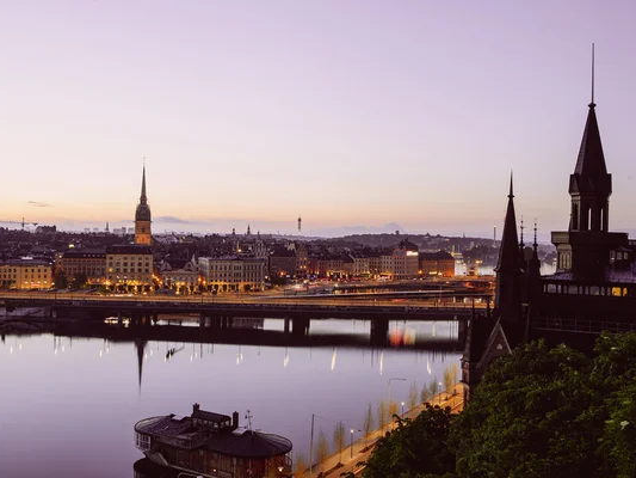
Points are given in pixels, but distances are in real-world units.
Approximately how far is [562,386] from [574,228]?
2511 centimetres

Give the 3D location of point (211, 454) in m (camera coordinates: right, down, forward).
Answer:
(-5.58, 11.33, 41.22)

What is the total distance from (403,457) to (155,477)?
72.0 feet

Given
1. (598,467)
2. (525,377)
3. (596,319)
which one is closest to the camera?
(598,467)

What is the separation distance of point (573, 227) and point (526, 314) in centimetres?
744

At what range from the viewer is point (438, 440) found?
82.8 feet

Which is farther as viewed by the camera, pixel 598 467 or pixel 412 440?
pixel 412 440

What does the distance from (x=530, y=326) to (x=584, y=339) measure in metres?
2.67

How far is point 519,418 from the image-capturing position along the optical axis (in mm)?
20347

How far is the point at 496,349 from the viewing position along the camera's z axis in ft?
128

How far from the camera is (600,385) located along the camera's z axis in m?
21.1

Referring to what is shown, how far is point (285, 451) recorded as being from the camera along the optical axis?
4074cm

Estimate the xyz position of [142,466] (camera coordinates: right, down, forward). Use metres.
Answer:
(-9.54, 12.36, 42.67)

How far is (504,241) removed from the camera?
41015 mm

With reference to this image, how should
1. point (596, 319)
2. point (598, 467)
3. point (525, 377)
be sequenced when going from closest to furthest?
point (598, 467) < point (525, 377) < point (596, 319)

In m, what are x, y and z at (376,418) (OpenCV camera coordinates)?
(3.86, 11.84, 51.55)

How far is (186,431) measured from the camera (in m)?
43.8

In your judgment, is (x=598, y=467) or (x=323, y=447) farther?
(x=323, y=447)

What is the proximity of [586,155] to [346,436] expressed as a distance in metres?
21.7

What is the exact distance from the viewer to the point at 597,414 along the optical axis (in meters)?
19.4

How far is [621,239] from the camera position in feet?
146

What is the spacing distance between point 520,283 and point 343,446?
13558 millimetres

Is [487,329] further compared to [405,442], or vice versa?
[487,329]
